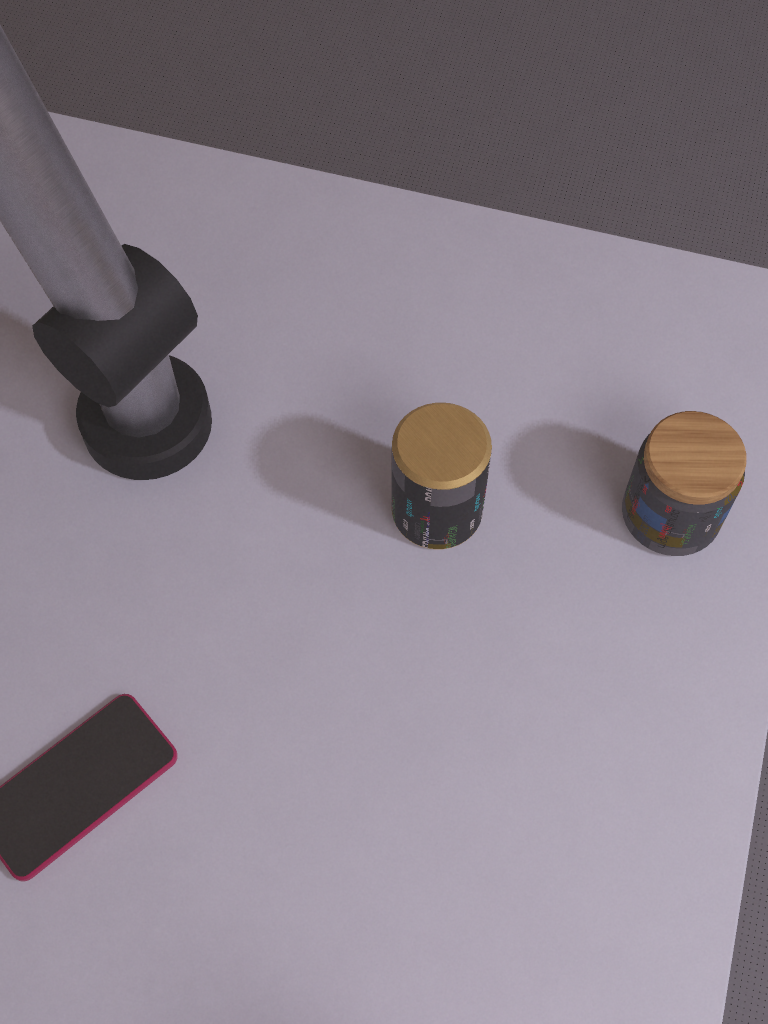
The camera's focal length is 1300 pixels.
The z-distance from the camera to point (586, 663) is 99.4 cm.
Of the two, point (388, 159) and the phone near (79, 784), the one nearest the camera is the phone near (79, 784).
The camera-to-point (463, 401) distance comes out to 110.2 cm.
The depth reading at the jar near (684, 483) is 95.0 cm.
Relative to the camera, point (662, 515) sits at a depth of 98.0 cm.
